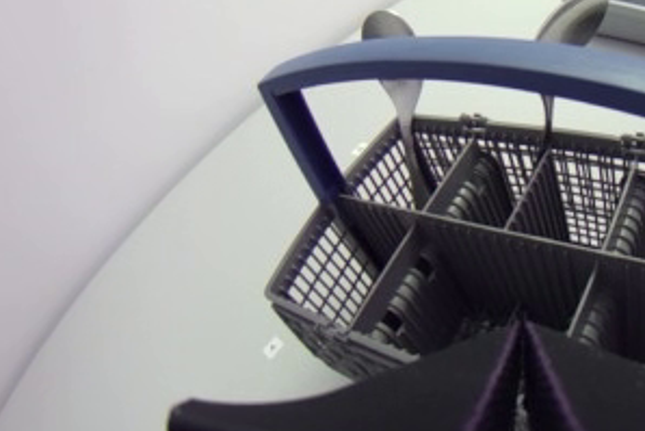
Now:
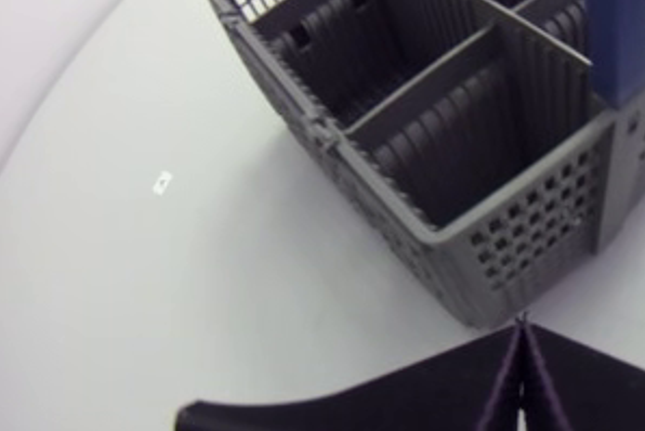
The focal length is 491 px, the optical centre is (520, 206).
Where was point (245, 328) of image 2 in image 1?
out of view
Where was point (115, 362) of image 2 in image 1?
out of view
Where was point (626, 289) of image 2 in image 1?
out of view
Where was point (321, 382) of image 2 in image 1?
out of view
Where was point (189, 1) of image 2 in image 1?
hidden
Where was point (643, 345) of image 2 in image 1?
out of view
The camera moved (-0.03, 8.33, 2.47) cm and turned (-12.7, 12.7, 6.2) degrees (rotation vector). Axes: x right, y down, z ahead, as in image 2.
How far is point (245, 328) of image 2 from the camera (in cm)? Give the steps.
Match in image 1: out of view, so can't triangulate
Depth by eye ≈ 24.1 cm
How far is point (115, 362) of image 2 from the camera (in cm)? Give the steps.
Match in image 1: out of view, so can't triangulate
Depth by eye ≈ 23.4 cm
